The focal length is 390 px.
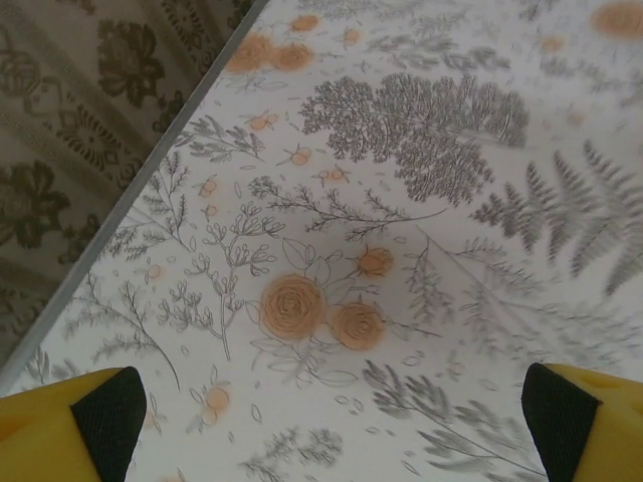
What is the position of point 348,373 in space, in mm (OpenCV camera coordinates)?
(13, 71, 212)

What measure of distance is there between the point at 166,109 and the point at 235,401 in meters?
0.277

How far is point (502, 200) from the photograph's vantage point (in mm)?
237

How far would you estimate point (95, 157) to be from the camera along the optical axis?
1.040 ft

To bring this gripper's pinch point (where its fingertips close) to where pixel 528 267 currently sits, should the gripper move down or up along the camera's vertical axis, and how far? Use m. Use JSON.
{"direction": "up", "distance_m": 0.020}

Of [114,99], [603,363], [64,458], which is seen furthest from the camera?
[114,99]

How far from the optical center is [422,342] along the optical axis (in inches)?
8.35

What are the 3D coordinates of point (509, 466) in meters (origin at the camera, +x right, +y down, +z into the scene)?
(0.088, 0.107, 0.183)

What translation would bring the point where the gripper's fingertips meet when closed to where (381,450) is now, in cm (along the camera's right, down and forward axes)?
(2.6, 7.0, 10.1)

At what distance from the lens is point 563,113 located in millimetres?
253

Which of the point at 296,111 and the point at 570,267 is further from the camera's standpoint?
the point at 296,111

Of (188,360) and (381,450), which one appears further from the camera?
(188,360)

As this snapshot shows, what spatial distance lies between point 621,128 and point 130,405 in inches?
11.71

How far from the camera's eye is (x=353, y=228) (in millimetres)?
246

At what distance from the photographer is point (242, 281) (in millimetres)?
244

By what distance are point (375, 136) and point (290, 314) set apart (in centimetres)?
13.5

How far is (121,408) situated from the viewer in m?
0.085

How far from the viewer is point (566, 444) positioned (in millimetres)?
78

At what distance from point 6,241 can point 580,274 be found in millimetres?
373

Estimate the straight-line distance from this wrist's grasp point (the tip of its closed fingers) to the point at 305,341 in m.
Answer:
0.132

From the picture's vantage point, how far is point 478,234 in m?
0.231

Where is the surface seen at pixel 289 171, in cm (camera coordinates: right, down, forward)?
(-2.4, -4.9, 27.1)

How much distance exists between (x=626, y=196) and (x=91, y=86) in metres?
0.371

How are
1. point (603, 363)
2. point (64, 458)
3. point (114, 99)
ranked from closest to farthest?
point (64, 458) → point (603, 363) → point (114, 99)

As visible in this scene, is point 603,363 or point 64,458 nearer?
point 64,458

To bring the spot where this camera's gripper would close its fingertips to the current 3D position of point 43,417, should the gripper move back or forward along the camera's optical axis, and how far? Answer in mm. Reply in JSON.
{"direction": "back", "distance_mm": 26}

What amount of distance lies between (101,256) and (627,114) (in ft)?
1.175
